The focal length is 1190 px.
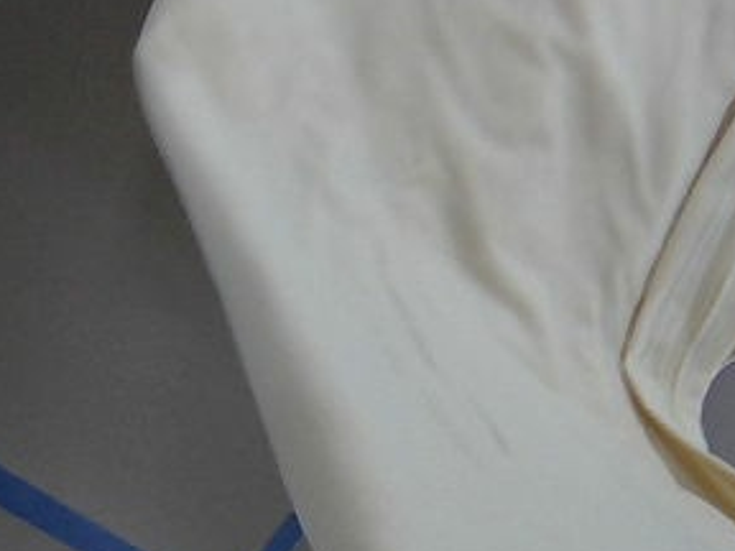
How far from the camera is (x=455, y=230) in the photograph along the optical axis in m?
0.38

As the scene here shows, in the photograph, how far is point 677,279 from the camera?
1.428 feet

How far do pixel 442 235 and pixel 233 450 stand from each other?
0.09 metres

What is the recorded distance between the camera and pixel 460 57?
14.50 inches

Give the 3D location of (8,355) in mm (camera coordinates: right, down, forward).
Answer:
(-99, 22, 328)

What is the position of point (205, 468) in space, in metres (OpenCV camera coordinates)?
(-0.051, 0.060, 0.369)

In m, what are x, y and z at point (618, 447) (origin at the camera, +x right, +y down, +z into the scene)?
(0.087, 0.060, 0.410)

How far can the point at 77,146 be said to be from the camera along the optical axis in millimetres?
325

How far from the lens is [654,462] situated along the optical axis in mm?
418

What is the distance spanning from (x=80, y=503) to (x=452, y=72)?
6.78 inches

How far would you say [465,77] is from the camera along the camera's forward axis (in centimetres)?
37.1

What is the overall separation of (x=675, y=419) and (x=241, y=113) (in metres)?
0.20

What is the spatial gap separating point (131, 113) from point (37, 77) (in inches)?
1.08

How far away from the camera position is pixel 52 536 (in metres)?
0.35

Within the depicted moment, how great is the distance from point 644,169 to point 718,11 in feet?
0.21

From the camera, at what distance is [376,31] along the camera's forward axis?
13.85 inches

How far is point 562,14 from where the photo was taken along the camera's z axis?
383 millimetres
